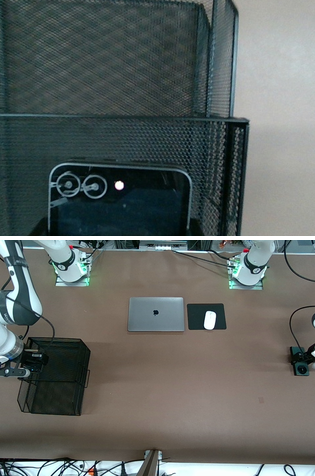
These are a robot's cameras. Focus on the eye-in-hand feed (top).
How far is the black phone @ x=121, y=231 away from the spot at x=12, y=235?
Looks like 260 mm.
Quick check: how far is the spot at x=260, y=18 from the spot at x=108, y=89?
Close to 212 mm.
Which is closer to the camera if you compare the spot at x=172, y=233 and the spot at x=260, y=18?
Pretty sure it's the spot at x=172, y=233.
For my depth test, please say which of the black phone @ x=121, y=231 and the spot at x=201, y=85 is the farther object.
The spot at x=201, y=85, it's more distant.
